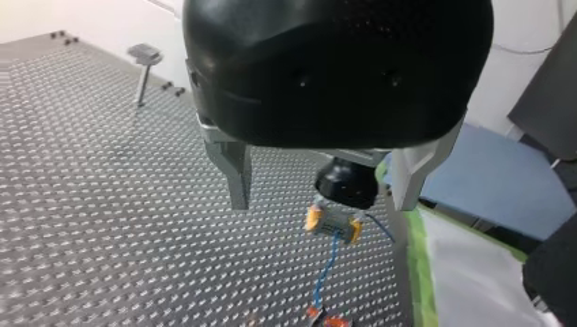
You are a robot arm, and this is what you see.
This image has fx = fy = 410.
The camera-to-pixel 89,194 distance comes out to 0.524 m.
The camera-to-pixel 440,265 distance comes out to 0.754 m.
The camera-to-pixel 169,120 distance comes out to 0.763 m.
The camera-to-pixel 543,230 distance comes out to 1.005 m.
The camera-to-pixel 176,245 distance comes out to 0.514 m.
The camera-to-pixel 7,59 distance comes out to 0.696 m.
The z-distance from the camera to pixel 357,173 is 0.401 m.
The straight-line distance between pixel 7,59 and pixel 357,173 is 0.649 m.
